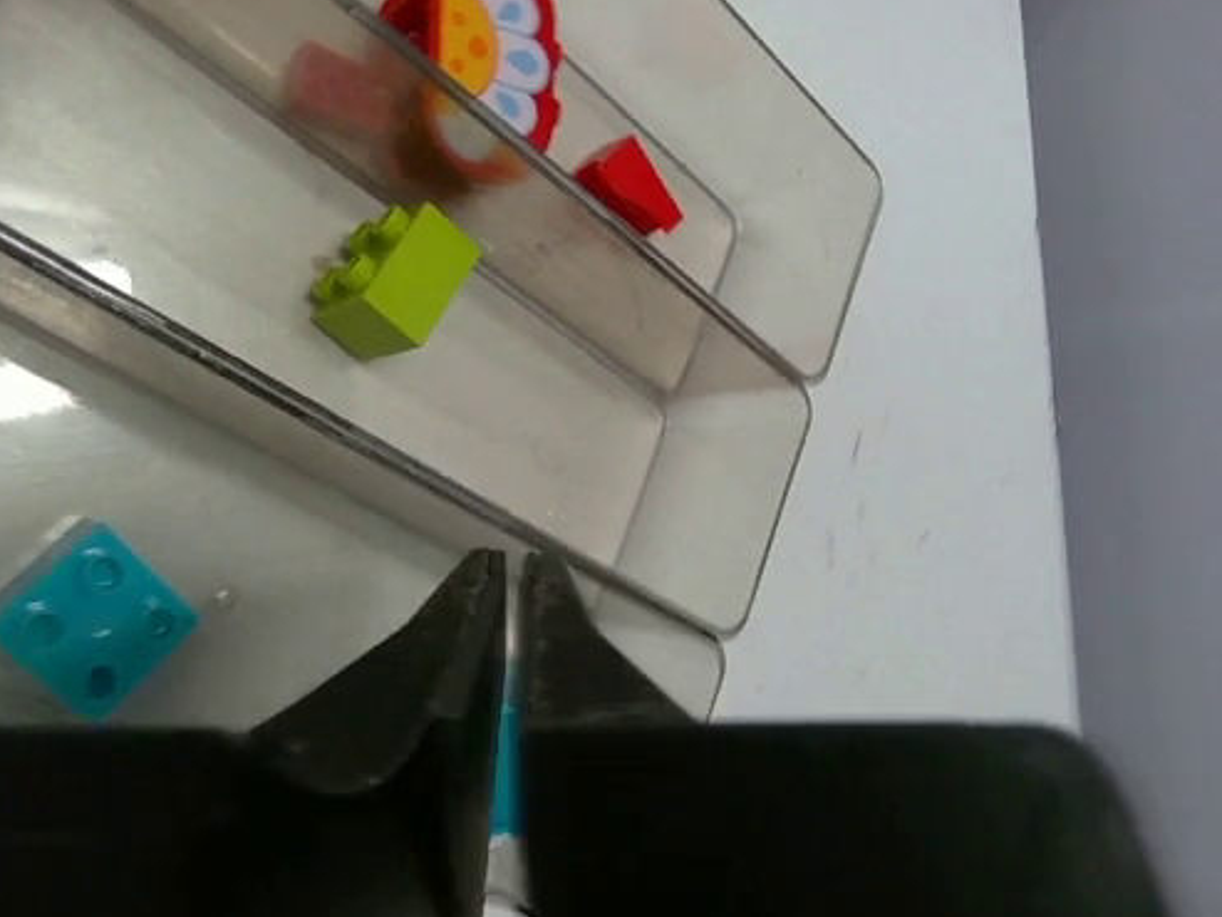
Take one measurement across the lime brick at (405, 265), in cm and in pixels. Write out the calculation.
True span ~ 4.3 cm
Edge pixels: (342, 346), (445, 216)
Span in the image = sqrt((445 - 342)**2 + (346 - 216)**2) = 166 px
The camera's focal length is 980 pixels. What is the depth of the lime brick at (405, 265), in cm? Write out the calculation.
Depth = focal length * true span / span in the image = 980 * 4.3 / 166 = 25.4 cm
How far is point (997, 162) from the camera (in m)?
0.46
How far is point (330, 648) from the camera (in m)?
0.26
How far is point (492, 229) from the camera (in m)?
0.26
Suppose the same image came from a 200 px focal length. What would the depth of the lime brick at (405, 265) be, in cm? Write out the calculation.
Depth = focal length * true span / span in the image = 200 * 4.3 / 166 = 5.2 cm
